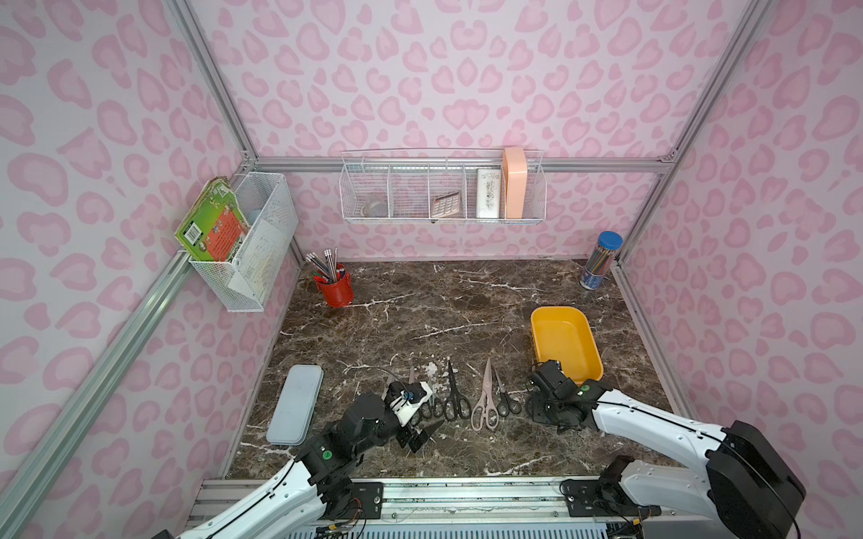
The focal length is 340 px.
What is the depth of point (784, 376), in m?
0.692
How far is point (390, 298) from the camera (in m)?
1.124
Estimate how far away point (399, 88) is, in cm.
84.6
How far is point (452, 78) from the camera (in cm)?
83.3
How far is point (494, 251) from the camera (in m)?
1.254
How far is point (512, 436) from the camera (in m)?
0.840
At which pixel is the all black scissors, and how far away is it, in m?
(457, 404), 0.892 m
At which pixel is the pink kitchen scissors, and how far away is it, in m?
(485, 410), 0.874 m
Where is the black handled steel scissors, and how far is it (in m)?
(412, 384), 0.775 m
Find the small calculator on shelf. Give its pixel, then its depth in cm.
(442, 205), 97.1 cm
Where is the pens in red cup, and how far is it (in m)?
(329, 270), 1.068 m
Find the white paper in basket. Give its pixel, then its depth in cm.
(260, 246), 86.6 cm
